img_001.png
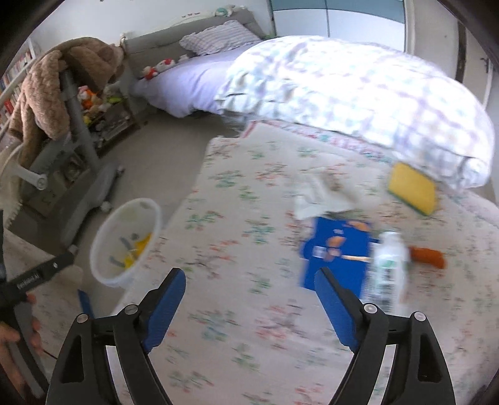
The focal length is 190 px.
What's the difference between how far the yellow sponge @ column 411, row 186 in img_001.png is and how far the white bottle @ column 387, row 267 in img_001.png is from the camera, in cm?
6.8cm
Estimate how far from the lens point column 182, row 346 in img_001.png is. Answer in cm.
17.7cm
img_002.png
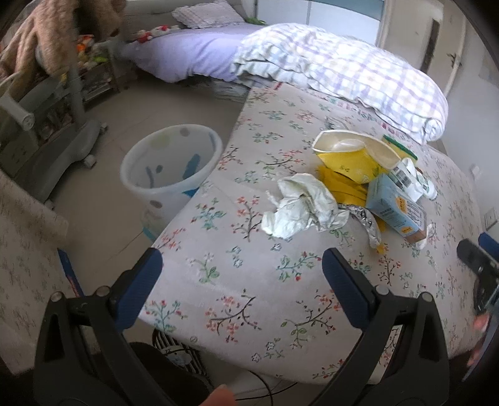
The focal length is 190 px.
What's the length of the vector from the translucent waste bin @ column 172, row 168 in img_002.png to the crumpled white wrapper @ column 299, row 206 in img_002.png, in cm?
32.4cm
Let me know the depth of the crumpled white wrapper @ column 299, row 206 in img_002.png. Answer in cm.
20.5cm
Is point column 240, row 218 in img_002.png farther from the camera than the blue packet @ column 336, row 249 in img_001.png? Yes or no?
yes
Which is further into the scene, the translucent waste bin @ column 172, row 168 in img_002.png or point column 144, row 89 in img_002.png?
point column 144, row 89 in img_002.png
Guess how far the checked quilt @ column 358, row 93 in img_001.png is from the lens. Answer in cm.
24.3cm
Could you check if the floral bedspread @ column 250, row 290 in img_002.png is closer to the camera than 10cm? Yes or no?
no
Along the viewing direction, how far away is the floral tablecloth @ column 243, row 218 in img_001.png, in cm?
26.3cm
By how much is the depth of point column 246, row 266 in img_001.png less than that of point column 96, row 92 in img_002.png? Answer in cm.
80.6cm
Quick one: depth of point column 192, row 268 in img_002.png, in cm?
19.0cm
